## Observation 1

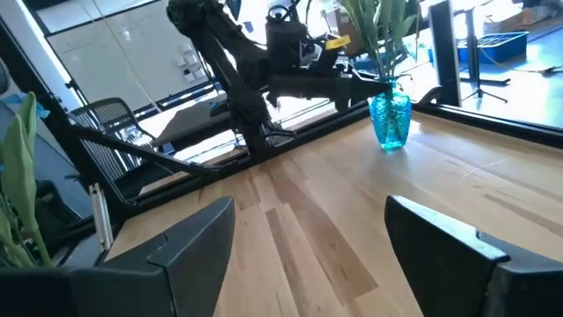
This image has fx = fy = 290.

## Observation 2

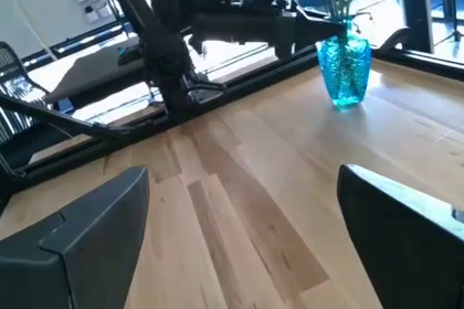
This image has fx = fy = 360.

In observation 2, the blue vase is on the right.
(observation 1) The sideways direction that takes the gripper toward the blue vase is right.
